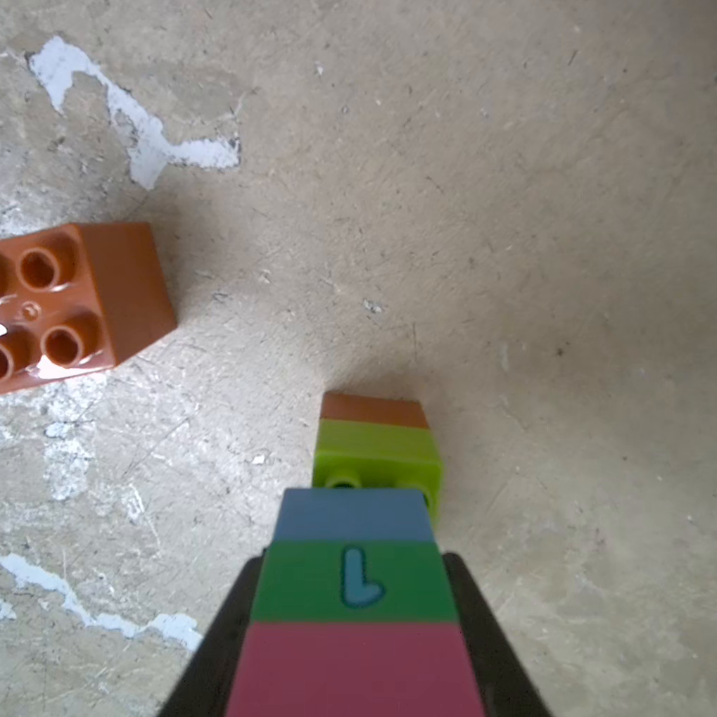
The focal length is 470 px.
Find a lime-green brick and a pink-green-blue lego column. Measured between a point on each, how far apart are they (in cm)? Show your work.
Lime-green brick: pixel (378, 459), depth ≈ 11.4 cm
Pink-green-blue lego column: pixel (354, 668), depth ≈ 6.4 cm
Gap in the image plane ≈ 1.4 cm
Depth gap = 11.4 − 6.4 = 5.0 cm
Total distance = √(gap in the image plane² + depth gap²) = √(1.4² + 5.0²) = 5.2 cm
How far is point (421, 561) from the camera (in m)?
0.084
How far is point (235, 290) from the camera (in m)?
0.145
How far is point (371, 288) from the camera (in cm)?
14.5
